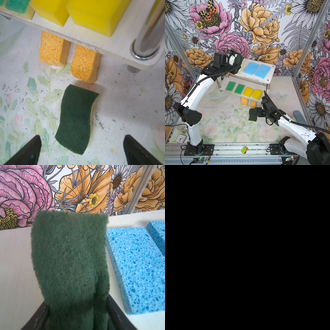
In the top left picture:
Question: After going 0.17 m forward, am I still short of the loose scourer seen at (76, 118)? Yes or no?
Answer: No

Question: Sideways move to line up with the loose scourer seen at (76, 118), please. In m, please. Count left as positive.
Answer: 0.009

